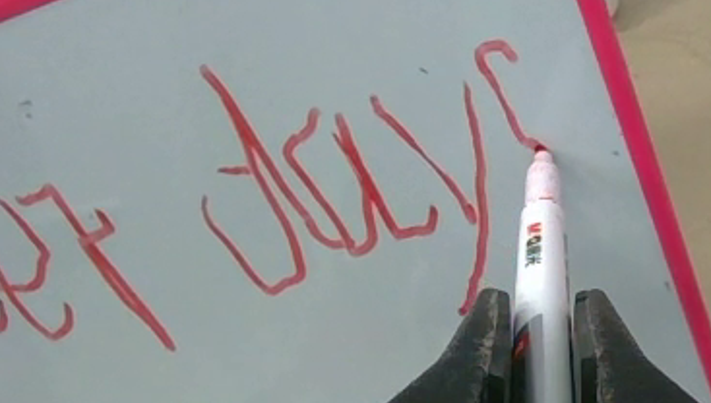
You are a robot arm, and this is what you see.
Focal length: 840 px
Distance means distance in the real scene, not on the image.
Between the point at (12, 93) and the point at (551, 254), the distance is 14.8 cm.
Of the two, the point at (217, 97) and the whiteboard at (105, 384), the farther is the whiteboard at (105, 384).
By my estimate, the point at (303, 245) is 23.3 cm from the camera.
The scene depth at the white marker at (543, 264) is 15.4 cm.
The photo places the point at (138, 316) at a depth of 26.2 cm.
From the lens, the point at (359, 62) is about 20.3 cm away.
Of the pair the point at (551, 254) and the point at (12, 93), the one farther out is the point at (12, 93).
